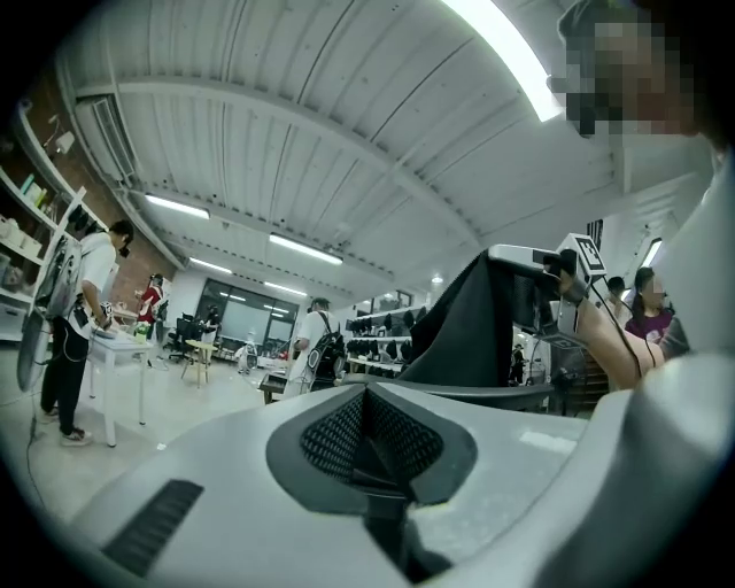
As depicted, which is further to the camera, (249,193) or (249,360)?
(249,360)

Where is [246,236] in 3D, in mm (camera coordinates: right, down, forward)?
(-2391, -1193, 2957)

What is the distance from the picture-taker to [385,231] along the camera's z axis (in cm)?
252.2

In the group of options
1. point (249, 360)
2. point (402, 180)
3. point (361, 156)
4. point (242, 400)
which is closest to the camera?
point (361, 156)

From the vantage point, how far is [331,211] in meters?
2.263

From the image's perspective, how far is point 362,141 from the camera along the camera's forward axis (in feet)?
3.997

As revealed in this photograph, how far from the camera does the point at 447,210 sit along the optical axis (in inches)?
68.65

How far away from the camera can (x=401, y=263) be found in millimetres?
3357

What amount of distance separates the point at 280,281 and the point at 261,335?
1.670 metres

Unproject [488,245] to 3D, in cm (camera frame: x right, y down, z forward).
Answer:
(174.1, -72.4, 213.4)

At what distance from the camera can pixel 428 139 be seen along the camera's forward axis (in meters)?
1.171

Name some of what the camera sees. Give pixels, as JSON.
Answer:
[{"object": "clothing", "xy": [466, 326]}]

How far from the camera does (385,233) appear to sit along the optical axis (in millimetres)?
2567

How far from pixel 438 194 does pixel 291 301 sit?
14.739 ft

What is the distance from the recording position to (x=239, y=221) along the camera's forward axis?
7.573 ft

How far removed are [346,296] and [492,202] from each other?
417.9cm

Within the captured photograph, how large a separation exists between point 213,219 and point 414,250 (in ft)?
12.333

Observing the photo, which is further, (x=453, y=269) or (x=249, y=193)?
(x=453, y=269)
